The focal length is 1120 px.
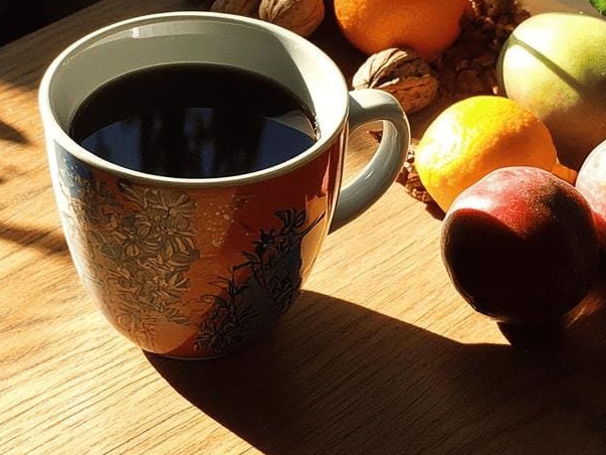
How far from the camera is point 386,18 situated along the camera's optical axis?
0.80 metres

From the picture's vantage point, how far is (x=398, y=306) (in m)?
0.66

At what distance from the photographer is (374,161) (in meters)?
0.62

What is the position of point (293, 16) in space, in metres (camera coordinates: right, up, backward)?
(-0.01, 0.16, -0.84)

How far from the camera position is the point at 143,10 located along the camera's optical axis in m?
0.89

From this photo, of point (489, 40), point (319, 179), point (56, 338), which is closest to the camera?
point (319, 179)

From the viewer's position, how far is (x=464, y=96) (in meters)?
0.82

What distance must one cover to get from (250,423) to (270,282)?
0.26ft

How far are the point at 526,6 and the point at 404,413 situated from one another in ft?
1.31

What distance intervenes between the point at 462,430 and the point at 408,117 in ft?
0.96

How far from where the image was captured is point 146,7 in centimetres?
90

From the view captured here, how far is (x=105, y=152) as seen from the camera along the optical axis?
54 centimetres

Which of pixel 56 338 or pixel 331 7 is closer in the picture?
pixel 56 338

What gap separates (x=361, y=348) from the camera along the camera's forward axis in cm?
63

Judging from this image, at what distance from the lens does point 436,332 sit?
0.64 meters

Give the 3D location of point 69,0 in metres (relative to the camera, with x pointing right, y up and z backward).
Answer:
(-0.25, 0.25, -1.21)

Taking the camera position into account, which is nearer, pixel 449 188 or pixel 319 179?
pixel 319 179

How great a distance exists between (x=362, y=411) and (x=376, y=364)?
0.04 m

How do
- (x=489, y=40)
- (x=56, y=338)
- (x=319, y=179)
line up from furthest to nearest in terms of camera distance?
(x=489, y=40), (x=56, y=338), (x=319, y=179)

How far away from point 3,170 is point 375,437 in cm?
32

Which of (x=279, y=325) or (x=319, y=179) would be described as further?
(x=279, y=325)

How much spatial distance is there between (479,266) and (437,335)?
2.2 inches

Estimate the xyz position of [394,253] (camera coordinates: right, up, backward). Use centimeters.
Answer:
(6, -2, -70)
